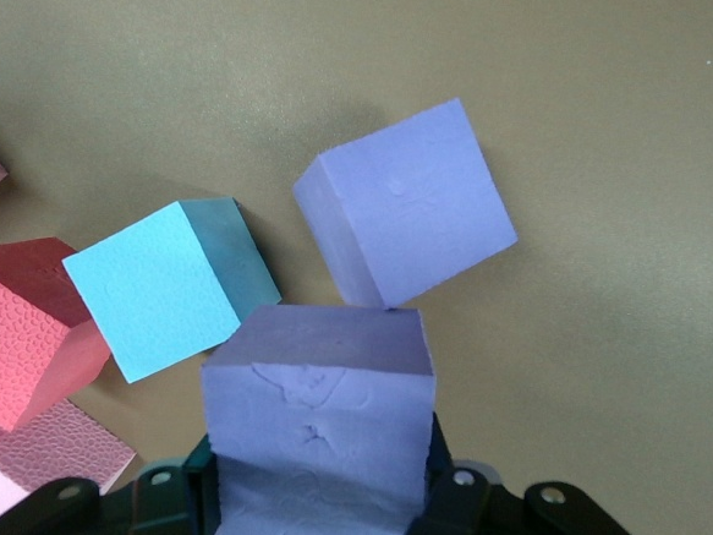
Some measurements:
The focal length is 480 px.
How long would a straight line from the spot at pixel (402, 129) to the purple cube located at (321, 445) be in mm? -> 109 mm
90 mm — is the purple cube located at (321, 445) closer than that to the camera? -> No
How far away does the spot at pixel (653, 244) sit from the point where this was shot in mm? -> 234 mm
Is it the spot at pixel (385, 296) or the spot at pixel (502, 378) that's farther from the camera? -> The spot at pixel (502, 378)
